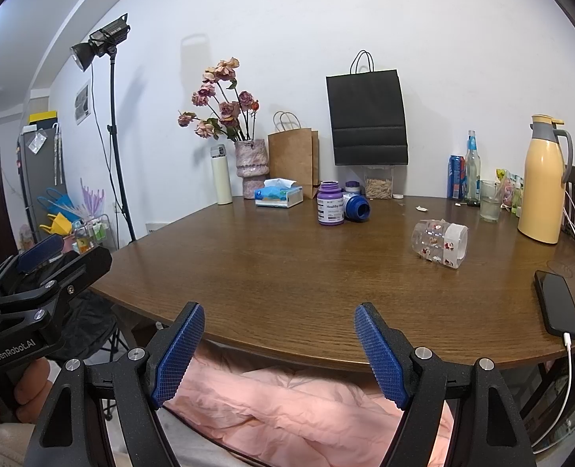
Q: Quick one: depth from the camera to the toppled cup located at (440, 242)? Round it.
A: It's 33 centimeters away.
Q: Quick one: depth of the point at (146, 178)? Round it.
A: Somewhere near 129 centimeters.
